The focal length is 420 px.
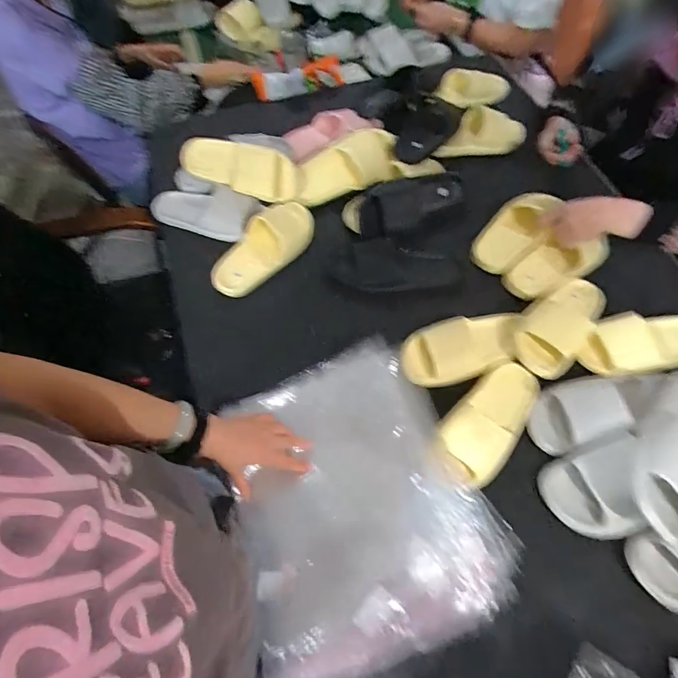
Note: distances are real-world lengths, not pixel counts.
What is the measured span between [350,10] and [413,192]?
1.014m

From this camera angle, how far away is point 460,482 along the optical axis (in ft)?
2.063

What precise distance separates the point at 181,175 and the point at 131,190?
1.755 ft

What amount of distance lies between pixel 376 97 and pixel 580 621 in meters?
1.138

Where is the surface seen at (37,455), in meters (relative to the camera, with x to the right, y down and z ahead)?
(-0.183, 0.070, 0.254)

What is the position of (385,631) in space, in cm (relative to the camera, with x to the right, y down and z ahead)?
(6.0, 37.6, 54.0)

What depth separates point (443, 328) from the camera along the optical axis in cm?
74.5

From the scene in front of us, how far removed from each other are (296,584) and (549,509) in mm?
387

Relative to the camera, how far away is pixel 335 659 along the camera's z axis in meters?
0.522

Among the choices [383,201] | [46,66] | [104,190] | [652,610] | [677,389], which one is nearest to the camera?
[652,610]

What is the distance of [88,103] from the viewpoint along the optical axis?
3.494ft

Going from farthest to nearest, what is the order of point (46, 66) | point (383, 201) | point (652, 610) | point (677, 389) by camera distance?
point (46, 66) > point (383, 201) > point (677, 389) > point (652, 610)

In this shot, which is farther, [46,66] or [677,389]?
[46,66]

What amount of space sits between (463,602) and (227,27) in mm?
1674

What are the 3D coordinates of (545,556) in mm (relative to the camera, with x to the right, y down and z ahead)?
(299, 316, 608)

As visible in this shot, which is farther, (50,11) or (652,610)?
(50,11)

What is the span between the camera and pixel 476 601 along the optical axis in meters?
0.547

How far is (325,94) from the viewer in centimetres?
114.6

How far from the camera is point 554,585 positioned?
0.592 meters

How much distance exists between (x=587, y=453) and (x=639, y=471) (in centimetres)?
6.6

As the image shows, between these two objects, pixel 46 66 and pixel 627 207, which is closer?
pixel 627 207

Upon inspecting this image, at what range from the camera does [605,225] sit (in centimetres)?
75.6

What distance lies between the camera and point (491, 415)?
0.663 m
